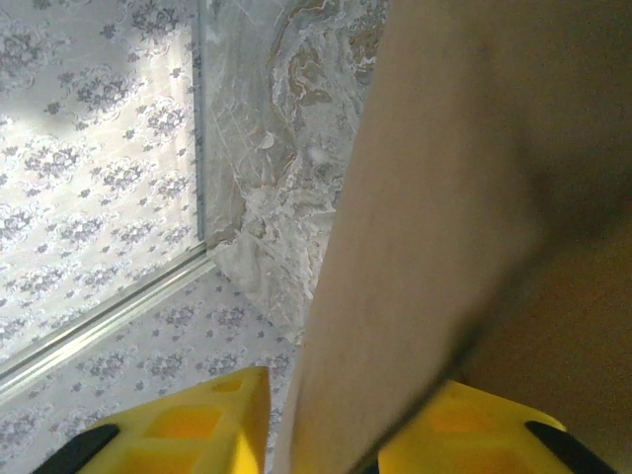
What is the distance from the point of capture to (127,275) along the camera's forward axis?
2.016 feet

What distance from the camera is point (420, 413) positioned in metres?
0.068

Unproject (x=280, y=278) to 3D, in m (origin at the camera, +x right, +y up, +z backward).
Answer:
(-0.050, -0.057, -0.534)

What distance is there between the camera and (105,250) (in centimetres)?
53.6

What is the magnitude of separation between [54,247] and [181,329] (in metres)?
0.250

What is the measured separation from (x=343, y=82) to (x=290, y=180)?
0.133 metres

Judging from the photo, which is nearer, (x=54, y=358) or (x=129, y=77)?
(x=129, y=77)

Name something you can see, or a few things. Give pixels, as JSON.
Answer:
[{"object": "upright cardboard wall", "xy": [434, 227]}]

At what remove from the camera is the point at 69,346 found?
578mm

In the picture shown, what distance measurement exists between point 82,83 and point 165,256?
0.350 meters

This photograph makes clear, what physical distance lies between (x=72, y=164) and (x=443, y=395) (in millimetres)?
452

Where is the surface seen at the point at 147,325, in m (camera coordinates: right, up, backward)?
(-0.283, -0.147, -0.640)

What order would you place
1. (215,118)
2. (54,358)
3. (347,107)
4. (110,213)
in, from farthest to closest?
(54,358) > (110,213) > (215,118) > (347,107)

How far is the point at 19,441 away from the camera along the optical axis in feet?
1.683

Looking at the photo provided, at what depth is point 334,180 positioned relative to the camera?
35.8cm

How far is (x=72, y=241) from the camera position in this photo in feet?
1.575

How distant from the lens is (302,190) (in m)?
0.398

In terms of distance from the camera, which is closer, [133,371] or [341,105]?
[341,105]
